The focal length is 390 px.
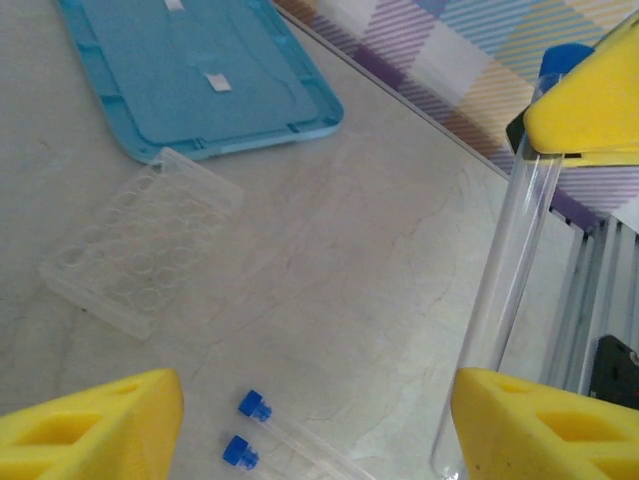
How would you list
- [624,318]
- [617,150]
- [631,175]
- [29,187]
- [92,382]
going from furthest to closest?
[631,175]
[624,318]
[29,187]
[92,382]
[617,150]

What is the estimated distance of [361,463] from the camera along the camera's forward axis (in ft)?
0.898

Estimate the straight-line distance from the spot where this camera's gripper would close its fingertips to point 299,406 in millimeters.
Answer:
206

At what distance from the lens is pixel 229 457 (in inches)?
9.56

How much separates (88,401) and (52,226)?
269 millimetres

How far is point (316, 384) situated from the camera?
293mm

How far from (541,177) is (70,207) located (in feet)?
1.039

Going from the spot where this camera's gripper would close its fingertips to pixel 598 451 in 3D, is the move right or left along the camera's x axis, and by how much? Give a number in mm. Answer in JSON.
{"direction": "right", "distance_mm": 41}

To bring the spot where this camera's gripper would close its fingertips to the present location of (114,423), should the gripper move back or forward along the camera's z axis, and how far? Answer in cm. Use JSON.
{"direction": "back", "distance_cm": 2.8}

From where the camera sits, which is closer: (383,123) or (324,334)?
(324,334)

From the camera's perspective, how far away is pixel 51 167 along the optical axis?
1.032 feet

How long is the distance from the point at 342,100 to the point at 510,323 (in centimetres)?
40.2

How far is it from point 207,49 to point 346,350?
362mm

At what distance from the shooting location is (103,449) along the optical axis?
0.199ft

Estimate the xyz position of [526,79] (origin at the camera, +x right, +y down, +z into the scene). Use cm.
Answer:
(27.5, -20.9, 50.2)

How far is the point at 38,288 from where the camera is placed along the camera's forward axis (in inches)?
10.46

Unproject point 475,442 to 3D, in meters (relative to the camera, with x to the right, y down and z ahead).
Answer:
(0.034, 0.042, 0.081)

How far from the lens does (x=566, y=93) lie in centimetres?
11.8

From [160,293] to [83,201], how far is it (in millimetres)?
100

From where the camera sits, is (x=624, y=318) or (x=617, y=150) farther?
(x=624, y=318)

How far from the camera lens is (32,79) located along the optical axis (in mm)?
353

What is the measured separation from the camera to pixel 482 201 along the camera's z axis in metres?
0.468

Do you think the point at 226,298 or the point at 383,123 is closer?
the point at 226,298

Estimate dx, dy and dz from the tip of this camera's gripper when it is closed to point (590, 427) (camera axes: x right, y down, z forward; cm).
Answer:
(4.7, -0.3, -2.5)

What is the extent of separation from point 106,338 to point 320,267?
0.174 m

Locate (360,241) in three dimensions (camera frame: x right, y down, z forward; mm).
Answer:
(45, 0, 376)

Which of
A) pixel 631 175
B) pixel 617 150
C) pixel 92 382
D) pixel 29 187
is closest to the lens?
pixel 617 150
